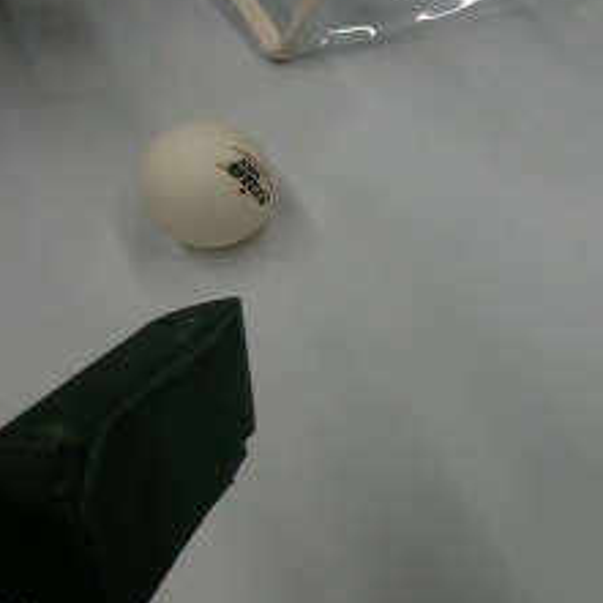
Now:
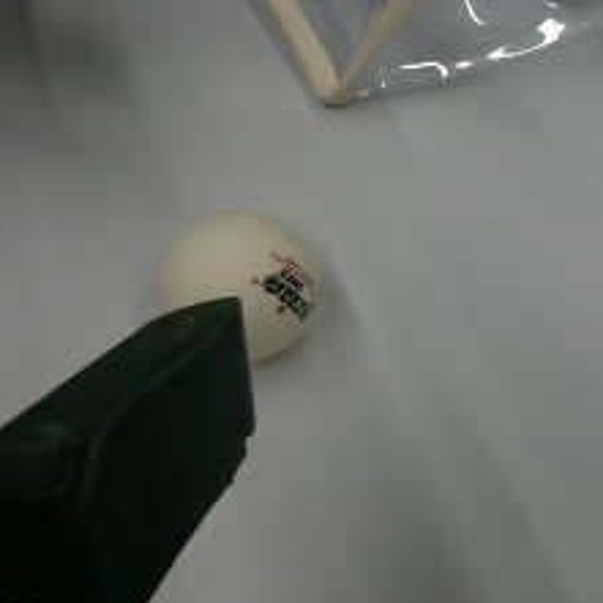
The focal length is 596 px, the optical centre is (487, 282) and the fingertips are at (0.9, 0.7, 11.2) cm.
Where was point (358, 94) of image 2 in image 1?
[300, 51]
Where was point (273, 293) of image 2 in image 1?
[235, 177]
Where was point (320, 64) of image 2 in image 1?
[265, 26]
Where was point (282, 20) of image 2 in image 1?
out of view
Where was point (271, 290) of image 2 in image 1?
[234, 174]
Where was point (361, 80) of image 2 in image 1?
[301, 39]
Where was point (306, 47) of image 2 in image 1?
[252, 13]
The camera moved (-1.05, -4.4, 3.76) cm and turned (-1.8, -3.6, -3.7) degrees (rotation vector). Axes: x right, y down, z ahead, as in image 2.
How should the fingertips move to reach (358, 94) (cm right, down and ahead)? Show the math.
In image 1: (300, 51)
Lens distortion: small
With the camera's turn undone = (300, 51) rotated by (1.8, 3.6, 3.7) degrees = (354, 23)
Disparity in y = 23 - 94 = -71 px
Pixels from centre = 23 - 282 = -259 px
Depth = (focal length × move down - pixels from centre × move ahead) / disparity = (596 × (-4.4) - (-259) × 3.76) / (-71) = (-2622.4 - (-973.84)) / (-71) = -1648.56 / (-71) = 23.2 cm
Right of the camera = (x - centre x) × depth / focal length = (358 - 487) × 23.2 / 596 = -5.0 cm
Down from the camera = (y - centre y) × depth / focal length = (94 - 282) × 23.2 / 596 = -7.3 cm
From the fingertips = (right, down, depth) - fingertips = (-5.0, -7.3, 23.2) - (0.9, 0.7, 11.2) = (-5.9, -8.0, 12.0) cm
Is that point where the fingertips would close? no
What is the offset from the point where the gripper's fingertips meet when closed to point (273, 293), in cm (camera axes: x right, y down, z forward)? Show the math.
In image 1: (235, 177)
Lens distortion: small
With the camera's turn undone = (235, 177) rotated by (1.8, 3.6, 3.7) degrees = (284, 146)
Disparity in y = 146 - 293 = -147 px
Pixels from centre = 146 - 282 = -136 px
Depth = (focal length × move down - pixels from centre × move ahead) / disparity = (596 × (-4.4) - (-136) × 3.76) / (-147) = (-2622.4 - (-511.36)) / (-147) = -2111.04 / (-147) = 14.4 cm
Right of the camera = (x - centre x) × depth / focal length = (273 - 487) × 14.4 / 596 = -5.2 cm
Down from the camera = (y - centre y) × depth / focal length = (293 - 282) × 14.4 / 596 = 0.3 cm
From the fingertips = (right, down, depth) - fingertips = (-5.2, 0.3, 14.4) - (0.9, 0.7, 11.2) = (-6.1, -0.4, 3.2) cm
Is that point where the fingertips would close? no
